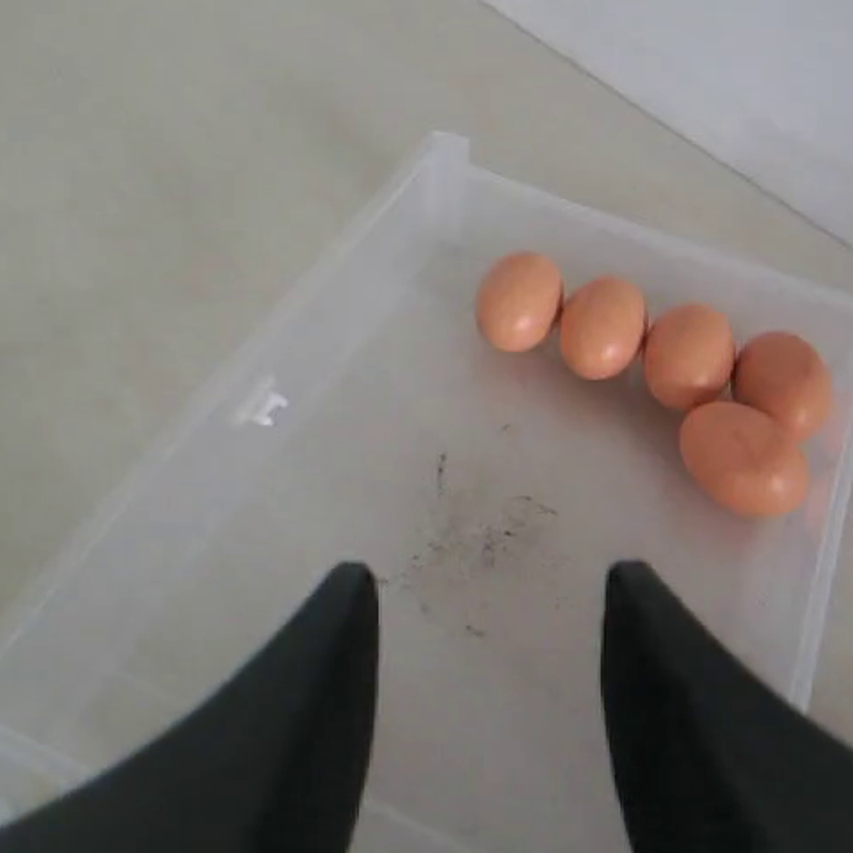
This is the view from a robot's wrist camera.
**Question:** On which side, left or right, of the fingers is the brown egg located at (740, 454)?
**Answer:** Pretty sure it's right.

**Question:** How far in the gripper's pointing direction does the brown egg located at (740, 454) lie beyond the fingertips?
**Answer:** About 23cm along the axis.

